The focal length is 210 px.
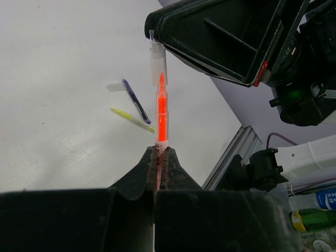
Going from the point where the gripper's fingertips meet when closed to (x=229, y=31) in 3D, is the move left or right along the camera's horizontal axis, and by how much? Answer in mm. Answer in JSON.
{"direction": "right", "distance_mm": 48}

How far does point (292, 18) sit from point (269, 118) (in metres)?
0.656

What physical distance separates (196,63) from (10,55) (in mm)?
329

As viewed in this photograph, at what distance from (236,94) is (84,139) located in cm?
59.9

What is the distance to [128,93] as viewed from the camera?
456 millimetres

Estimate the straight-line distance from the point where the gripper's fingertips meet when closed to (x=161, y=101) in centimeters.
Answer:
3.6

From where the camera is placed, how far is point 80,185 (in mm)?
315

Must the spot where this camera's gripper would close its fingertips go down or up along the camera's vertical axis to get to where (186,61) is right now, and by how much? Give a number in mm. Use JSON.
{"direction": "up", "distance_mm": 66}

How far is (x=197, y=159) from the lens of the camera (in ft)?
1.708

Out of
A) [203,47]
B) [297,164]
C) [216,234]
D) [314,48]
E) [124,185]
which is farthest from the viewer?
[297,164]

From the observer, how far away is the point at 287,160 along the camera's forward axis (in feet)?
1.482

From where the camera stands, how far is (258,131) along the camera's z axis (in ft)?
2.588

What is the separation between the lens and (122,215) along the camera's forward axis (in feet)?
0.156

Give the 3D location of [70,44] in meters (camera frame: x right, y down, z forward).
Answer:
(-0.197, -0.169, 0.407)

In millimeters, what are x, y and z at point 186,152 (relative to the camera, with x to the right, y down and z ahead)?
(43, 57, 506)

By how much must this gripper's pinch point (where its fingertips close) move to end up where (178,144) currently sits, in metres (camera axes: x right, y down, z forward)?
(0.028, 0.020, 0.349)

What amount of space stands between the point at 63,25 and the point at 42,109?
203mm

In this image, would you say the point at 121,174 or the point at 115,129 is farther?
the point at 115,129

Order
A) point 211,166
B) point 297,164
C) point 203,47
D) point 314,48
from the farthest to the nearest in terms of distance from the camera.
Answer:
point 211,166 → point 297,164 → point 314,48 → point 203,47

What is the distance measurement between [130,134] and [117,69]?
15.8 centimetres

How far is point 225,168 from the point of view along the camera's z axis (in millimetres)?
568

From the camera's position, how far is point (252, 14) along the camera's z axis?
0.490 feet

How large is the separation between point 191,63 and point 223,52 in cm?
2.4

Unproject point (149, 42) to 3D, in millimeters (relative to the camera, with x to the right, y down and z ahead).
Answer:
(-59, -249, 587)

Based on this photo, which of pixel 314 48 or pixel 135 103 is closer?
pixel 314 48

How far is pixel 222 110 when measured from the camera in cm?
71.6
